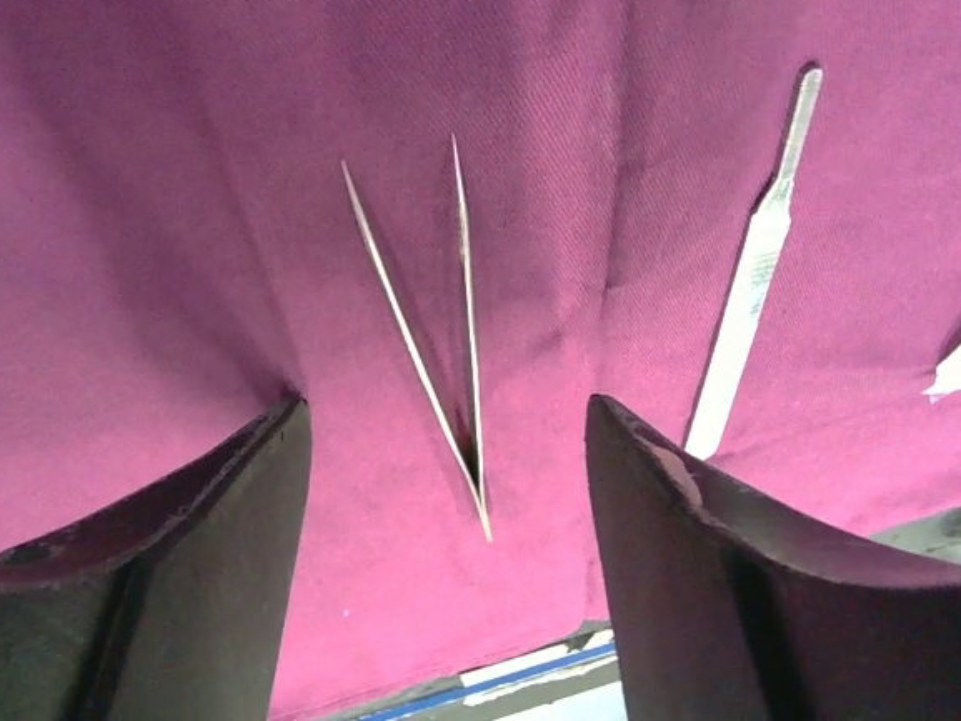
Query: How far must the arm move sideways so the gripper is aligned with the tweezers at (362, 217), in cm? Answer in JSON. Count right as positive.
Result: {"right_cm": -1.4}
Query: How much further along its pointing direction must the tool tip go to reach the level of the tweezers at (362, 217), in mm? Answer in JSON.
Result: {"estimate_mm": 11}
